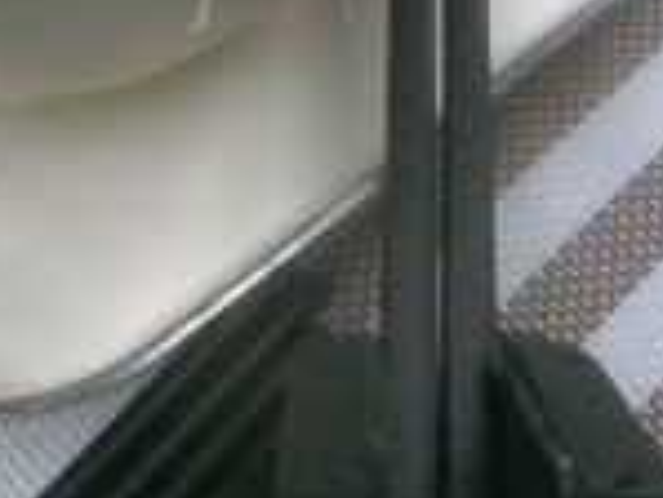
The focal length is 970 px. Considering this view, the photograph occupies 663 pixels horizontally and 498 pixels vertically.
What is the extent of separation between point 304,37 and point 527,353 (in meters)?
0.072

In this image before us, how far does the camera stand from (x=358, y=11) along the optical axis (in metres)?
0.146

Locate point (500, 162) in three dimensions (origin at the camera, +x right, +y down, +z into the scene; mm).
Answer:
(25, -12, 141)

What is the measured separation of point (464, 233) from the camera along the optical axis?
9.3cm

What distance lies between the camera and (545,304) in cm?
13.3

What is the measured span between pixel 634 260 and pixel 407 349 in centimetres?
6.0

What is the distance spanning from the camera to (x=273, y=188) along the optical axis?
0.133 metres

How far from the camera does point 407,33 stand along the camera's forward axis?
10.0 cm

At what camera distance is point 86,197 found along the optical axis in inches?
5.11

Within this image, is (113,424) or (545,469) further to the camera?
(113,424)

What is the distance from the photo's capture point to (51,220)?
12.8 cm

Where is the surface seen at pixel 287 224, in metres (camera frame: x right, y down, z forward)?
(-0.006, -0.003, 0.132)

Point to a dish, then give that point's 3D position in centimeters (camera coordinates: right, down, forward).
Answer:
[77,233], at (-3.3, -0.2, 12.8)

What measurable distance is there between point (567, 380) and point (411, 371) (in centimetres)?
1.4

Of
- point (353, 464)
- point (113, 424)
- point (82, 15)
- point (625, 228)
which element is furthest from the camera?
point (625, 228)

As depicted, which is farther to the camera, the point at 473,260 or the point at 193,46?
the point at 193,46

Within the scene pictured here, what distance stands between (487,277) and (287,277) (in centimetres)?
4.1

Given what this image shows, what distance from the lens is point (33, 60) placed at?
0.333 feet
